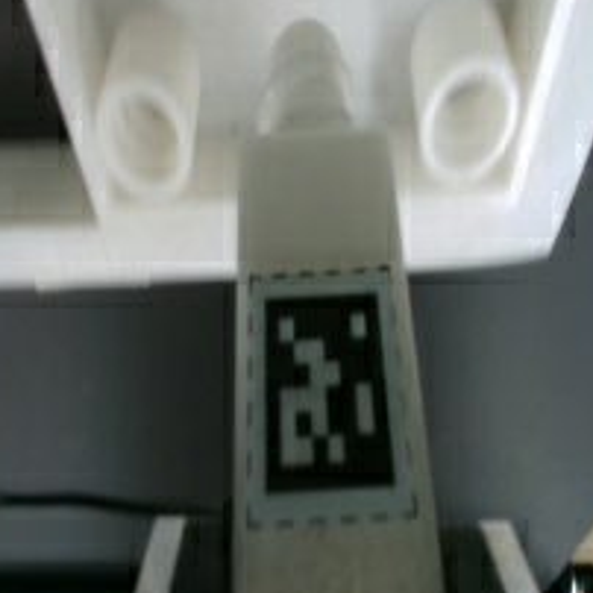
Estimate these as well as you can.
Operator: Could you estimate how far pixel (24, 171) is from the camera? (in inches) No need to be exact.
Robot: 8 inches
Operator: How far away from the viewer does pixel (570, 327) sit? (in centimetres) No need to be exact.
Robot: 27 centimetres
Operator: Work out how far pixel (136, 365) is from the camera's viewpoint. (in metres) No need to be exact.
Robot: 0.28 metres
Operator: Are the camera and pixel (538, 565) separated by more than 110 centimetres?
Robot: No
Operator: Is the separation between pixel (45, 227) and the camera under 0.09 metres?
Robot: No
